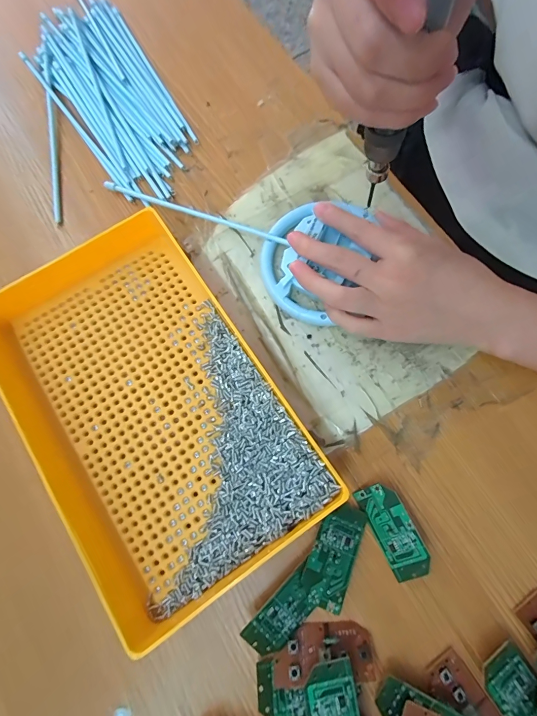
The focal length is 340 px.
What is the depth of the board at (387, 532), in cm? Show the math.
Edge pixels: (370, 485), (419, 577)
Physical span ~ 6.8 cm
Span in the image = sqrt((419 - 370)**2 + (577 - 485)**2) = 104 px
Distance from the camera = focal length * physical span / span in the image = 340 * 6.8 / 104 = 22.2 cm
